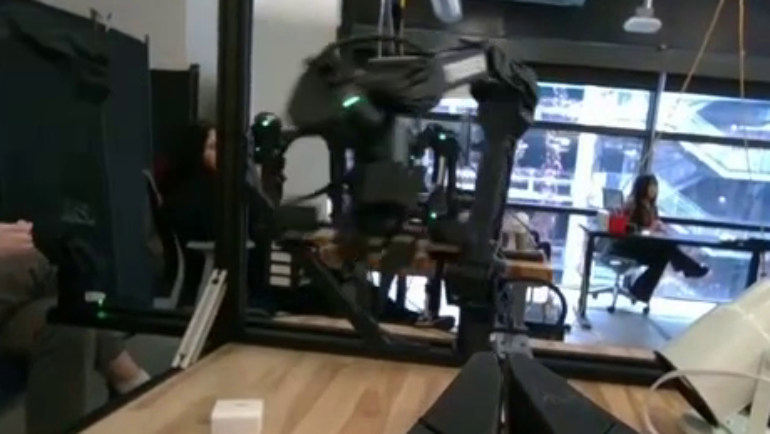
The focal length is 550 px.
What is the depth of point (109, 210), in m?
2.96
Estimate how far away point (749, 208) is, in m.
4.05
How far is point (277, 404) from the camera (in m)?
0.61
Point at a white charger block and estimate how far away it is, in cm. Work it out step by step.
Position in the image: (236, 416)
Edges: (211, 418), (261, 418)
Size in the image = 261 − 211 = 50 px
Actual size ≈ 4.6 cm
Depth = focal length × actual size ÷ size in the image = 550 × 4.6 ÷ 50 = 50.6 cm
